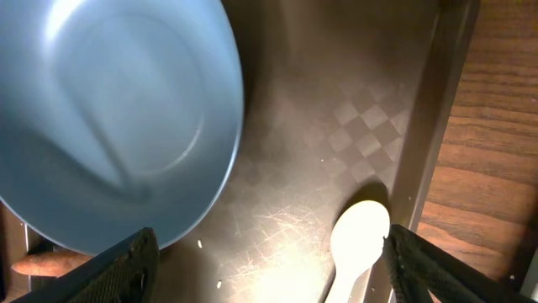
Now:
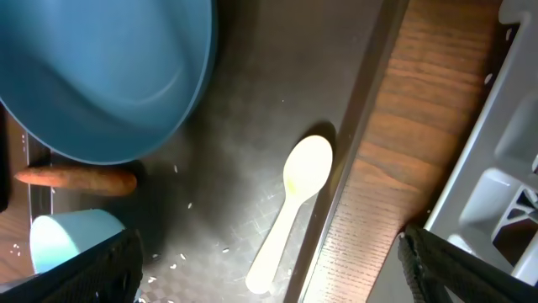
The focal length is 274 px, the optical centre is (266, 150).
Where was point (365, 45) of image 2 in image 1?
[413, 94]
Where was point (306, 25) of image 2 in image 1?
[342, 77]
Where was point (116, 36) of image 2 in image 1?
[124, 103]
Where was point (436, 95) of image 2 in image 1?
[505, 142]
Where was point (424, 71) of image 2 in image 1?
[487, 117]
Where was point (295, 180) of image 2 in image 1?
[346, 252]
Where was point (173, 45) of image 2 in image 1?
[190, 108]
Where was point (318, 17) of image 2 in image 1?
[355, 66]
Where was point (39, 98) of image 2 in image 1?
[40, 181]
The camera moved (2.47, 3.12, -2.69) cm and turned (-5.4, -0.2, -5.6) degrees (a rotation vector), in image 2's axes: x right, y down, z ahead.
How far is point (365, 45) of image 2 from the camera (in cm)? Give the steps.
Match in image 1: (413, 94)
Lens distortion: small
Corrected for the turn = (413, 94) rotated by (5.4, 0.2, 5.6) degrees = (424, 82)
Disparity in x = 424 − 365 = 59 px
Pixels from centre = 424 − 266 = 158 px
Depth = (focal length × move right − pixels from centre × move ahead) / disparity = (274 × 2.47 − 158 × (-2.69)) / 59 = (676.78 − (-425.02)) / 59 = 1101.8 / 59 = 18.7 cm
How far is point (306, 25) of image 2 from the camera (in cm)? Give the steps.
Match in image 1: (342, 77)
Lens distortion: small
Corrected for the turn = (342, 77) rotated by (5.4, 0.2, 5.6) degrees = (354, 57)
Disparity in x = 354 − 306 = 48 px
Pixels from centre = 354 − 266 = 88 px
Depth = (focal length × move right − pixels from centre × move ahead) / disparity = (274 × 2.47 − 88 × (-2.69)) / 48 = (676.78 − (-236.72)) / 48 = 913.5 / 48 = 19.0 cm
